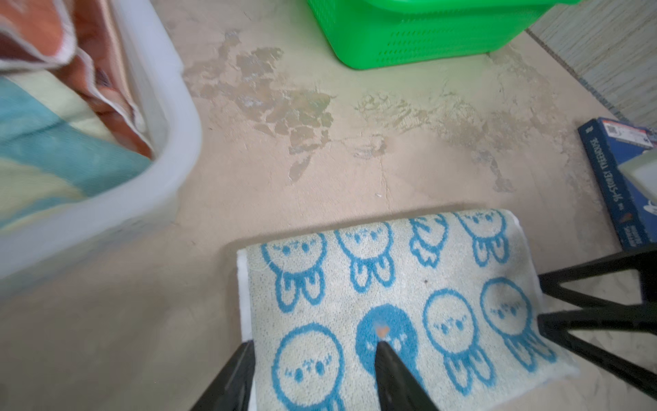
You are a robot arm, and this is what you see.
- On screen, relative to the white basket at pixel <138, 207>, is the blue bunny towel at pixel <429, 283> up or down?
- down
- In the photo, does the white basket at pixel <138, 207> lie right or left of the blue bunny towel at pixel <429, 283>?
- left
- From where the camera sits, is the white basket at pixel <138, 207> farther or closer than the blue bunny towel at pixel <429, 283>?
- closer
